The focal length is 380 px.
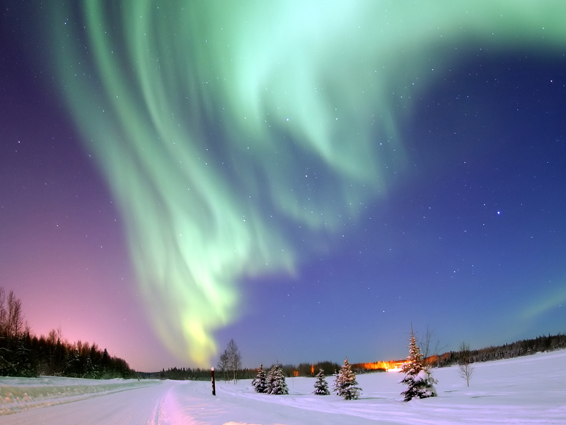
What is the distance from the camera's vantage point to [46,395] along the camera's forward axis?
1109 inches

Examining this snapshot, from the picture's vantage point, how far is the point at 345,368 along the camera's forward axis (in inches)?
1181

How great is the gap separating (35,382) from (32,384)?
3042mm

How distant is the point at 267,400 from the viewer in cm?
2480

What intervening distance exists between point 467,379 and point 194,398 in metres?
25.6

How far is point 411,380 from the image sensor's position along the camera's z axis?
23310 mm

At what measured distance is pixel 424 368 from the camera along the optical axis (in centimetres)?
2353

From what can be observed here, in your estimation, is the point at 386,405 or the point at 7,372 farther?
the point at 7,372

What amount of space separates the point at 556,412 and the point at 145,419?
50.6 ft

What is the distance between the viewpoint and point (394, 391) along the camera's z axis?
3831 cm

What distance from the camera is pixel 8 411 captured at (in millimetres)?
17932

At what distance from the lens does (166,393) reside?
3747 centimetres

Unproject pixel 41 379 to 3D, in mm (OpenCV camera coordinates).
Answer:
(-23473, 16401, 39386)

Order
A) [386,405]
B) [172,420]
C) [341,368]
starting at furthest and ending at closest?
[341,368]
[386,405]
[172,420]

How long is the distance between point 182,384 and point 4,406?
59.9m

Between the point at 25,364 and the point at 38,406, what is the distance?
42.0 metres

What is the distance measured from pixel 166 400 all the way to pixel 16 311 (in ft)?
157

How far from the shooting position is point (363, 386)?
5458 centimetres

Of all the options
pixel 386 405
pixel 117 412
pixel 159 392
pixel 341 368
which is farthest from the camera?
pixel 159 392

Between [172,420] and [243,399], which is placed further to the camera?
[243,399]

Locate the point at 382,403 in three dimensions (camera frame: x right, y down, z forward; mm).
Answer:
(6129, 11591, 22581)

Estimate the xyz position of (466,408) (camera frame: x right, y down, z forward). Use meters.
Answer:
(8.61, 9.10, 16.99)

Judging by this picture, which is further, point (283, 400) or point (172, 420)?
point (283, 400)
